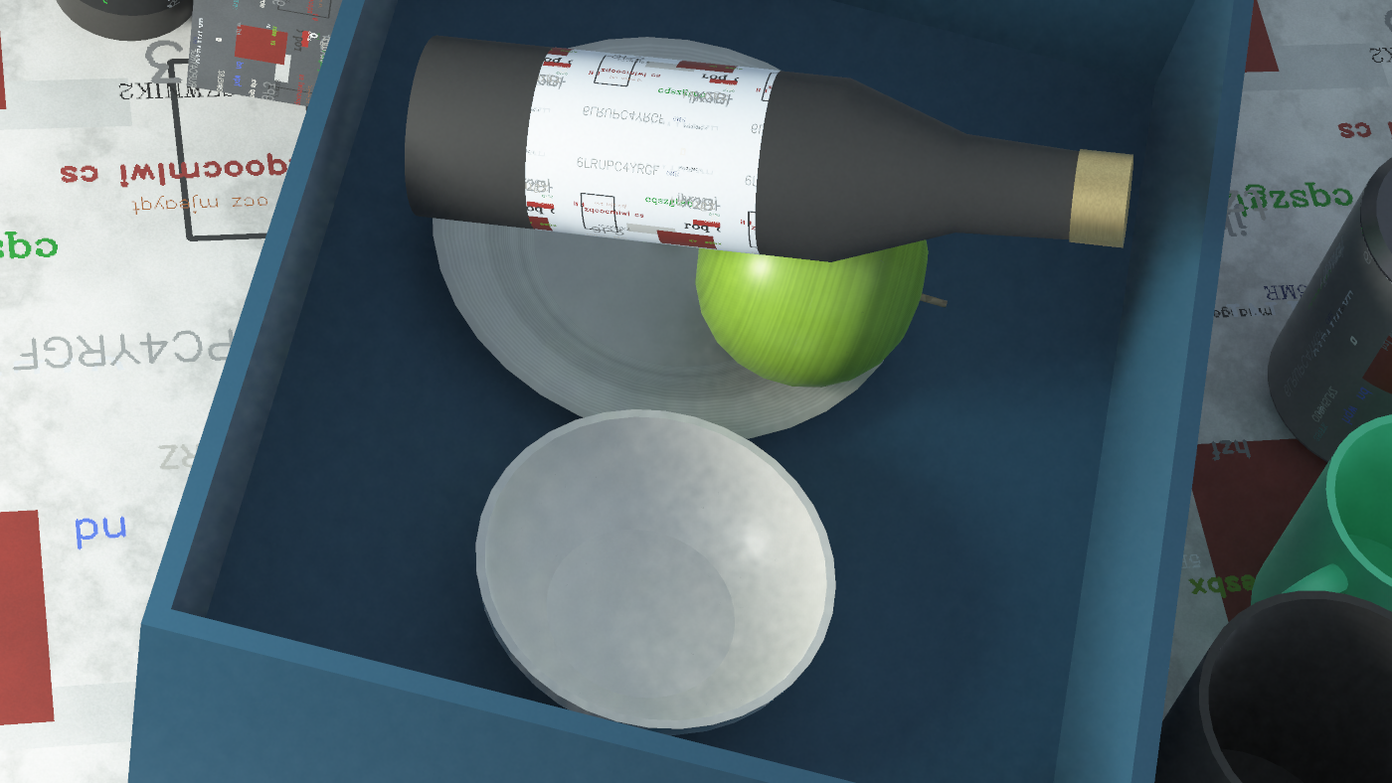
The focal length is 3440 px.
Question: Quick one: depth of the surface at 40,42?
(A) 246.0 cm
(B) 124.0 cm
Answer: (B)

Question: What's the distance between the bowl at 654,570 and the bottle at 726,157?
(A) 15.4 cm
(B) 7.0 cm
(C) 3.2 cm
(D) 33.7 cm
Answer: (A)

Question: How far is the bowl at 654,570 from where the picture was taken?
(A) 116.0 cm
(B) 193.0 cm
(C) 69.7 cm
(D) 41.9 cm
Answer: (A)

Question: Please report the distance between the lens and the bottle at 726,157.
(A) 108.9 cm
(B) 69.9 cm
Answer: (A)

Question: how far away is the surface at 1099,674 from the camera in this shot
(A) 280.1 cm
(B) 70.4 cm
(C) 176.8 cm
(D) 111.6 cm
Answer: (D)

